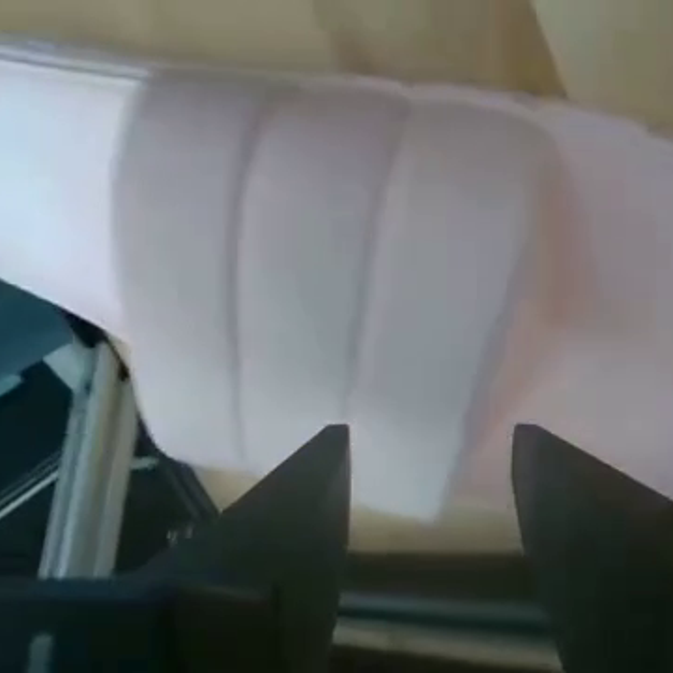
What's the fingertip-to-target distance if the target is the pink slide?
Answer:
The gap from the gripper tips to the pink slide is around 0.054 metres.
